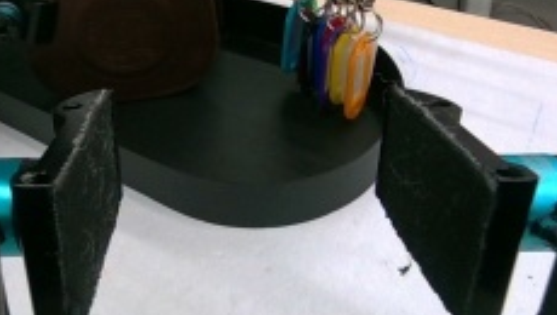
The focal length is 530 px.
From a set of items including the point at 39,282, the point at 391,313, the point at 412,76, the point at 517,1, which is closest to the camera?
the point at 39,282

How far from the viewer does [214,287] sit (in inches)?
8.73

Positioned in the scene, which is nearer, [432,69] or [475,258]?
[475,258]

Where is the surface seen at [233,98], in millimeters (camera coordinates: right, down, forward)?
(-28, -36, 316)

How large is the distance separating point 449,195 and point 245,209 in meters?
0.15

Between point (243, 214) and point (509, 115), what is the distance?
167 mm

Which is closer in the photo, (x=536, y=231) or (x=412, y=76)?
(x=536, y=231)

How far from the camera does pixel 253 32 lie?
0.35 m

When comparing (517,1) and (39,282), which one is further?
(517,1)

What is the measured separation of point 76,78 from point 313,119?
5.46 inches

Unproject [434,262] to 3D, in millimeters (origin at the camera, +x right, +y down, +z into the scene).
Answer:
(28, 19, 99)

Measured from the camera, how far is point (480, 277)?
87 millimetres

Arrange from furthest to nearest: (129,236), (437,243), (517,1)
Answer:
(517,1), (129,236), (437,243)

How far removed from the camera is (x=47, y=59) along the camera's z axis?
0.927 feet

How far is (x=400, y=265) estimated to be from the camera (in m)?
0.23

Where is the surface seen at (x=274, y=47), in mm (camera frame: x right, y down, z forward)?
(-3, -73, 352)

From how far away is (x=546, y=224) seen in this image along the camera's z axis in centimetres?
8.9

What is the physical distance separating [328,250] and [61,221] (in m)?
0.17

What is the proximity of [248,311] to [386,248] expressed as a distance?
0.225 ft

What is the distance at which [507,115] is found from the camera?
311mm

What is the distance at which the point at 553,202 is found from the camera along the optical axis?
0.290ft

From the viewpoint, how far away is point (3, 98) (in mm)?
276
